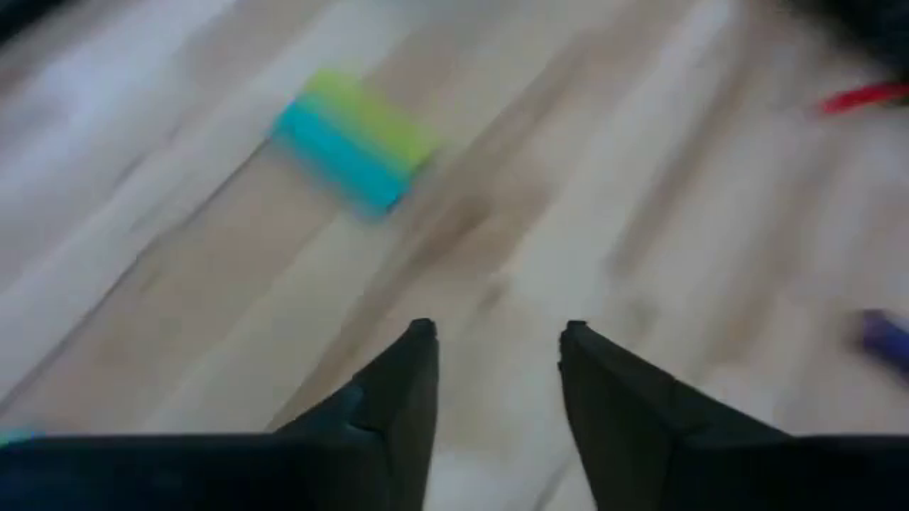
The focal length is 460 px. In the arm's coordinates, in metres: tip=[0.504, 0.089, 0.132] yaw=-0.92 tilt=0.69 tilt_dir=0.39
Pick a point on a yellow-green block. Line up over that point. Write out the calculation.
Yellow-green block: pixel (364, 114)
Going straight down, the gripper lands at: (427, 376)
Gap right in the image: about -0.040 m
Gap up in the image: about 0.136 m
Image right, in the arm's axes = (cos(yaw), sin(yaw)) = (cos(-0.92), sin(-0.92)) = (0.606, -0.796)
Image up, in the arm's axes = (-sin(yaw), cos(yaw)) = (0.796, 0.606)
Move = gap right * image right + gap up * image up = -0.040 * (0.606, -0.796) + 0.136 * (0.796, 0.606) = (0.084, 0.114) m
Goal = tip + move = (0.504, 0.089) + (0.084, 0.114) = (0.588, 0.203) m
Distance to move = sqrt(0.084^2 + 0.114^2) = 0.142 m
Lined up to begin with (within 0.02 m)? 0.142 >= 0.02, so no
